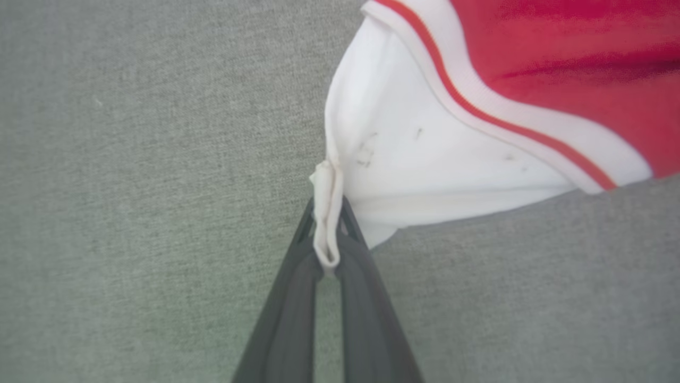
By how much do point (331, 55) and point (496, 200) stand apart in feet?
0.298

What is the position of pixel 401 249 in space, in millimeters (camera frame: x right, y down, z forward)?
(25, 26, 102)

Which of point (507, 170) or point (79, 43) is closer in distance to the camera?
point (507, 170)

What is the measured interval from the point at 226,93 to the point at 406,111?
7.9 cm

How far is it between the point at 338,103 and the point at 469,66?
0.054 metres

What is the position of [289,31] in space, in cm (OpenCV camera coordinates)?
(-2.3, -6.9, 11.7)

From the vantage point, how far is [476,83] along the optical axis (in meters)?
0.100

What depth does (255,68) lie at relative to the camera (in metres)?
0.116

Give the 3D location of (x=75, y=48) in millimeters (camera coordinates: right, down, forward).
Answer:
(-139, -71, 127)

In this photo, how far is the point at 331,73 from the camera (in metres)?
0.112

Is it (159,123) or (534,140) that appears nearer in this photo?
(534,140)

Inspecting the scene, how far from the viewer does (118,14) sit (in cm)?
12.8

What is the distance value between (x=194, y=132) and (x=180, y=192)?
0.027 metres

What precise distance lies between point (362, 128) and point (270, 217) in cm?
5.1

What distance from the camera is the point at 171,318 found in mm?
105

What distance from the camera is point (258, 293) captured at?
0.103 m

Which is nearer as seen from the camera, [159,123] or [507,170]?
[507,170]

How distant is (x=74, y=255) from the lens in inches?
4.37

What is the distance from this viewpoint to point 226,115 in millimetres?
113

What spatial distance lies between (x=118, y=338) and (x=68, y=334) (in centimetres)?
2.7

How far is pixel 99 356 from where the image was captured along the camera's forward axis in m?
0.106
